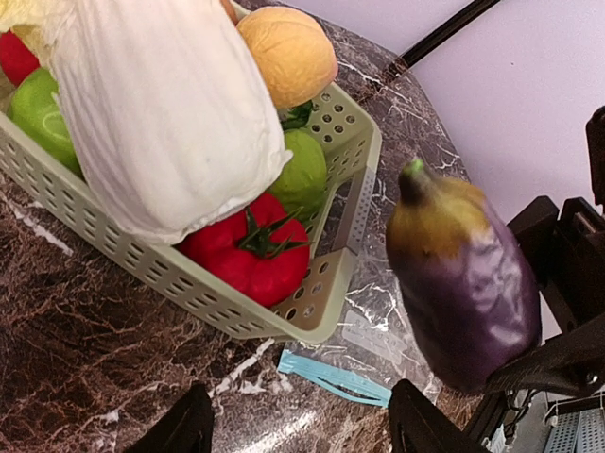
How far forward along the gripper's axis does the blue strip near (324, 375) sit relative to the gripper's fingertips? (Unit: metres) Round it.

Around 0.11 m to go.

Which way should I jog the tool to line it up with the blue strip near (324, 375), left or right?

Confirmed: right.

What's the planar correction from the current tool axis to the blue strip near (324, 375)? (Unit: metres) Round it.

Shift 0.02 m to the right and 0.12 m down.

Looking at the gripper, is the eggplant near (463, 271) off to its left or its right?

Looks like right.

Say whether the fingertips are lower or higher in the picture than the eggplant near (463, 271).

In the picture, the fingertips appear lower than the eggplant near (463, 271).

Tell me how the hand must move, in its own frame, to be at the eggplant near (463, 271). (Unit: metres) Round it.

In the gripper's own frame, the offset from the fingertips to the eggplant near (463, 271) is 0.06 m to the right, 0.03 m up and 0.02 m forward.

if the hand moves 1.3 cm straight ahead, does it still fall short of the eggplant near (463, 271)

yes

